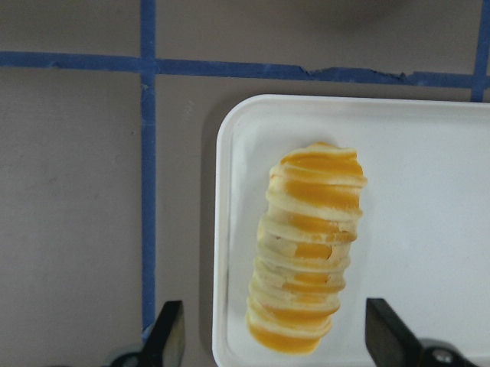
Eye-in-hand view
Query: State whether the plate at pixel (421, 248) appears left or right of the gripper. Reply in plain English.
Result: That's right.
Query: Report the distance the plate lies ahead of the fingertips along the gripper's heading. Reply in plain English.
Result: 119mm ahead.
